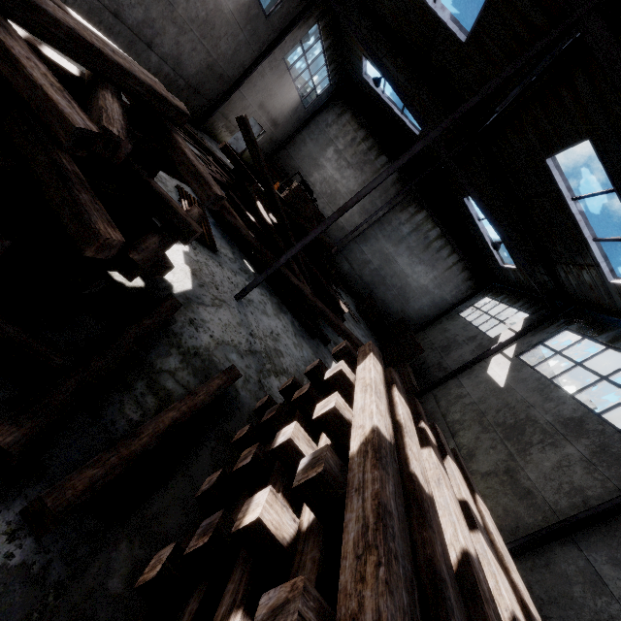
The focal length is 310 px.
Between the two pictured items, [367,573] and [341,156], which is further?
[341,156]

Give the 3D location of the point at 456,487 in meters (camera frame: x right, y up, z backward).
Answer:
(1.51, -1.83, -3.21)

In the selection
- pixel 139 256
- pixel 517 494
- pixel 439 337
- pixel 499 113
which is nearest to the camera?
pixel 139 256

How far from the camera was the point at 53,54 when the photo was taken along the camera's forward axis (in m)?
3.17

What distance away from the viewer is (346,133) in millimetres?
20234

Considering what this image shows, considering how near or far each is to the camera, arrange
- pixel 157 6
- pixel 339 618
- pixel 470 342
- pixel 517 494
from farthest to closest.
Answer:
pixel 470 342 > pixel 157 6 > pixel 517 494 > pixel 339 618

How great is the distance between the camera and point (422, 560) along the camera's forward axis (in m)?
1.63

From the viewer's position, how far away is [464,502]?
3.02m

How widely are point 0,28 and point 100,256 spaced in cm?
169

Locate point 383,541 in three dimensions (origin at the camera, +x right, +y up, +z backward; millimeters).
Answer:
(312, -986, -1322)

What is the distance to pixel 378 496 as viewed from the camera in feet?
5.12

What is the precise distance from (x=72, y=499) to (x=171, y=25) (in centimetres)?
1253

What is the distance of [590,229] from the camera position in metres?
9.59

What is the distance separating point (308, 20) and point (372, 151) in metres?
8.53

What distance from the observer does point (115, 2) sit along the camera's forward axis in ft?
26.0

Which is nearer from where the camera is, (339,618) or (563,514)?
(339,618)

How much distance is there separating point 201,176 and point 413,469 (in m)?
3.80

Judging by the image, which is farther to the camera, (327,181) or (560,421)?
(327,181)

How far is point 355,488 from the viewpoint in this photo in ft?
5.66

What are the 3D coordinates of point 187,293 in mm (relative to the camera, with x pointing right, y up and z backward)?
(-2029, 281, -5133)

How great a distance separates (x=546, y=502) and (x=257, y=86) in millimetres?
18221

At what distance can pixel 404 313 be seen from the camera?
21969mm

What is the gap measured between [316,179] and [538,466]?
19211 millimetres
